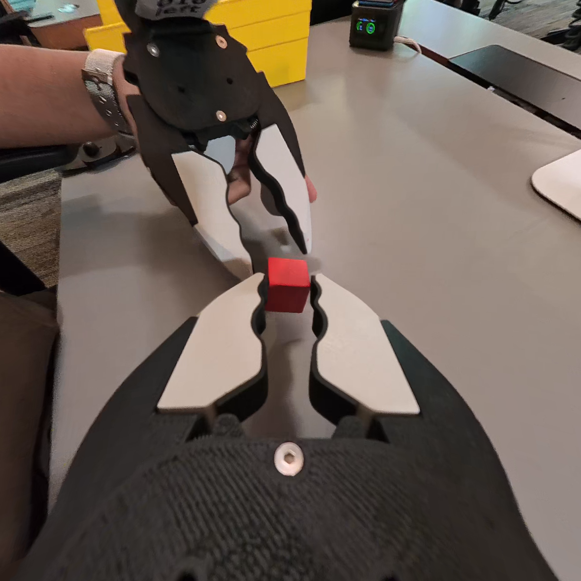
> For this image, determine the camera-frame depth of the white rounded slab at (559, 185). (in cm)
I'd say 24.4 cm.
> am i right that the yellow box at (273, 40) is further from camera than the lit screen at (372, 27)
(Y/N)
N
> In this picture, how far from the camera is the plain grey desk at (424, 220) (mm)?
Roughly 242 mm.
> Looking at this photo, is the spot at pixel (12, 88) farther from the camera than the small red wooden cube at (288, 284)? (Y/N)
Y
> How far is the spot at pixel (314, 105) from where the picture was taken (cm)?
Approximately 35.8 cm.
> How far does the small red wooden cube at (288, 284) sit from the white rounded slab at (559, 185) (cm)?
Just about 30.8 cm.
